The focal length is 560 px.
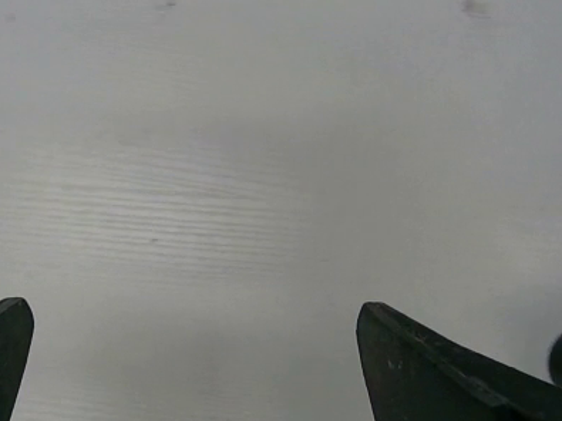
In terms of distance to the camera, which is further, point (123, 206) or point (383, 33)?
point (383, 33)

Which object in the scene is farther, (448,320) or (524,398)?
(448,320)

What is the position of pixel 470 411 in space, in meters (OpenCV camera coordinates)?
(0.029, 0.031, 0.087)

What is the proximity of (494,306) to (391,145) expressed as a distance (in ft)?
0.386

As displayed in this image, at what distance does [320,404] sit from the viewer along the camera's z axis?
328 mm

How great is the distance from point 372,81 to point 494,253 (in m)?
0.131

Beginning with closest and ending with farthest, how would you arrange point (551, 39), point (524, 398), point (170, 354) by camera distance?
point (524, 398)
point (170, 354)
point (551, 39)

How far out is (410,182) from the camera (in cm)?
35.5

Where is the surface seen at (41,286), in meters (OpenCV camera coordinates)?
(-0.138, 0.044, 0.305)

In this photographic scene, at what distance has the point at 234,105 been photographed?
1.114ft

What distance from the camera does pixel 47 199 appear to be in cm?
31.1

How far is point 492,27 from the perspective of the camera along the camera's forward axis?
37.8cm

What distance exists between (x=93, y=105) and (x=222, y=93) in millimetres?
78

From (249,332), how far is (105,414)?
9.6 centimetres

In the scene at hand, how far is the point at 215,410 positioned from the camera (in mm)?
316

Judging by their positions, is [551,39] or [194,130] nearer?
[194,130]

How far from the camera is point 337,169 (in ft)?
1.139

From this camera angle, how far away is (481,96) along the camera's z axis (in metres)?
0.371

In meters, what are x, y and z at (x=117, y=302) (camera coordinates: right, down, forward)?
(-0.095, 0.053, 0.312)

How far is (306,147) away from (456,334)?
146mm

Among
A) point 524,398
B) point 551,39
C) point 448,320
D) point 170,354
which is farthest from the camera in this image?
point 551,39

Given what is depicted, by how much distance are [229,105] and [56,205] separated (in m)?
0.119

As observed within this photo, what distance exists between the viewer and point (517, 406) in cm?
8.1
